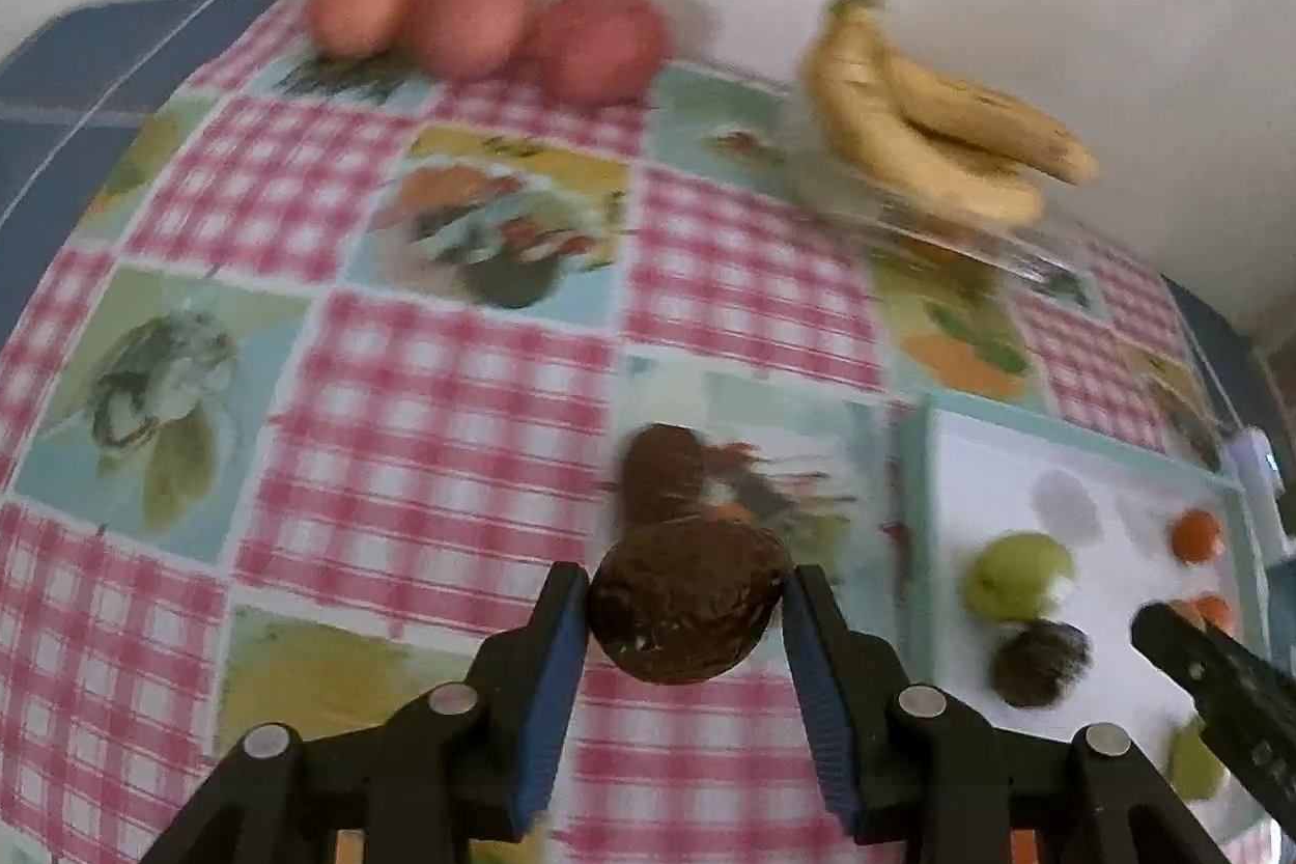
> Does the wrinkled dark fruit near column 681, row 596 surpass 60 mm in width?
no
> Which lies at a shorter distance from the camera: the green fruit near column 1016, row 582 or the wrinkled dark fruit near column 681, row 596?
The wrinkled dark fruit sits closer.
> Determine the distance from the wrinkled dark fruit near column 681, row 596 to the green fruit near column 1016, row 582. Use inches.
About 6.6 in.
